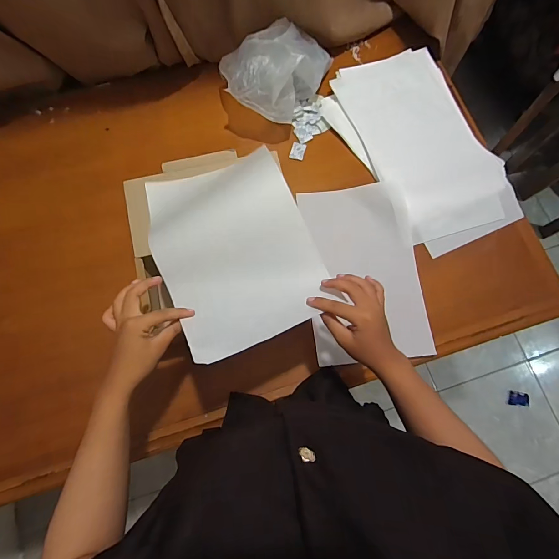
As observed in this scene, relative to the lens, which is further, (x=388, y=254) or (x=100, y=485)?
(x=388, y=254)

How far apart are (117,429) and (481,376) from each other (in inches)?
52.08

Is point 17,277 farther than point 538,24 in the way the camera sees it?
No

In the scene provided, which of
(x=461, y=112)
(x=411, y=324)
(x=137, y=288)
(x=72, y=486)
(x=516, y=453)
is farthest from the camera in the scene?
(x=516, y=453)

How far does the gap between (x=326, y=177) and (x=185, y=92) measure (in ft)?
1.238

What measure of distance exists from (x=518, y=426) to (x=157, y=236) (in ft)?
4.558

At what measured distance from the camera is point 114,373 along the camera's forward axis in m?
0.385

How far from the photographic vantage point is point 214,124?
0.714 metres

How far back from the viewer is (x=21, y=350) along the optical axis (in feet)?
1.931

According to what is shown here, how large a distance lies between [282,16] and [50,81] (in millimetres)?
507

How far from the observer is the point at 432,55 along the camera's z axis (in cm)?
74.7

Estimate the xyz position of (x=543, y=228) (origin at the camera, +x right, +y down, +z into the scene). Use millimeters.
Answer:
(1111, -216, 1400)

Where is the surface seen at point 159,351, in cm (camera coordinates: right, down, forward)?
(-15.0, 9.0, 41.6)

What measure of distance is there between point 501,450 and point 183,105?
4.786ft

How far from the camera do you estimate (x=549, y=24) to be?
116.0 cm

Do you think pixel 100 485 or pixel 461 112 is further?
pixel 461 112

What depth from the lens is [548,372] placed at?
49.15 inches

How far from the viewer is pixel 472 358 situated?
1.281 meters

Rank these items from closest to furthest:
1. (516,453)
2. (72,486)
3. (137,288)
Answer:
1. (72,486)
2. (137,288)
3. (516,453)

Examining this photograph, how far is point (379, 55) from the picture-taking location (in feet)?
2.491

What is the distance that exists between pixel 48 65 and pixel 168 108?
0.245 m

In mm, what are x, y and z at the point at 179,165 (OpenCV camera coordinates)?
(-169, -194, 564)

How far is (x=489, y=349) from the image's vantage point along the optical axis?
1296 millimetres
